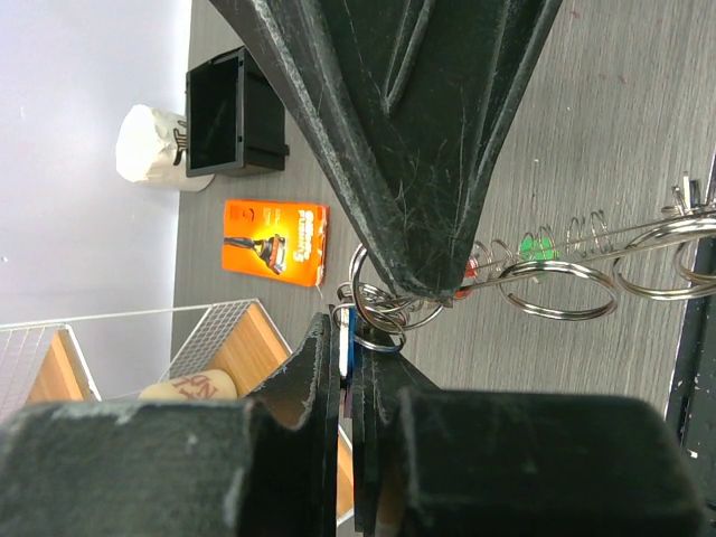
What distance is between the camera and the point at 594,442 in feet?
0.105

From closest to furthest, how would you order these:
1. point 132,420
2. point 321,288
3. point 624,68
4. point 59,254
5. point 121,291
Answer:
point 132,420
point 624,68
point 321,288
point 59,254
point 121,291

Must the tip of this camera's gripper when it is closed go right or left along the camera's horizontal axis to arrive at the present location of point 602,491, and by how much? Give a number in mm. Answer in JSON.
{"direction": "right", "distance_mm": 20}

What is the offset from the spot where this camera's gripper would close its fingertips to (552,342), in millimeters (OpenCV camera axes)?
(177, 47, 244)

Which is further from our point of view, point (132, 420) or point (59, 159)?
point (59, 159)

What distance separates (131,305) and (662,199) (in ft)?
2.400

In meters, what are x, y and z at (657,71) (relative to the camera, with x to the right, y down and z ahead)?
(0.235, -0.157, 0.341)

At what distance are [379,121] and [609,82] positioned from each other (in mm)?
371

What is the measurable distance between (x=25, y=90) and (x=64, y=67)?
2.40 inches

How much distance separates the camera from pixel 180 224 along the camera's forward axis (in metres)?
0.739

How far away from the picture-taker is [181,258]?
0.737 meters

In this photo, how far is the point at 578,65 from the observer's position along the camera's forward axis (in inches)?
14.71

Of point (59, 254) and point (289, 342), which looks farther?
point (59, 254)

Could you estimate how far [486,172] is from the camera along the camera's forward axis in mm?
87

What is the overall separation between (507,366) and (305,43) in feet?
1.298

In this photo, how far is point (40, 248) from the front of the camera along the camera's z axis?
0.609 metres

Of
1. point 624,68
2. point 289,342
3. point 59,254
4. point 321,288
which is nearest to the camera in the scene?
point 624,68

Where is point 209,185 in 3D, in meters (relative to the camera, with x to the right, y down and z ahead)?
(-0.233, -0.134, 0.685)

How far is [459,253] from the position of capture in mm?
86

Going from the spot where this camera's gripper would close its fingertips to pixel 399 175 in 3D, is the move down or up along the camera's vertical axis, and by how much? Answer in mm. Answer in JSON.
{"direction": "up", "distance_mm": 36}

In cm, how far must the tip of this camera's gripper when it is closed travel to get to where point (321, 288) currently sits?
40.6

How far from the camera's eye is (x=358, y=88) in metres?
0.077

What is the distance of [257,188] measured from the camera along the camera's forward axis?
62.0cm

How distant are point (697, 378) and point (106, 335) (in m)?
0.755

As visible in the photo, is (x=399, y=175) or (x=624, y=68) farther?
(x=624, y=68)

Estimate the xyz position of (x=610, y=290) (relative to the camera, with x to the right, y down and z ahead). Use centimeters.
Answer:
(20.9, 1.6, 36.2)

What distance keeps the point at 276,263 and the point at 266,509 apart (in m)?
0.546
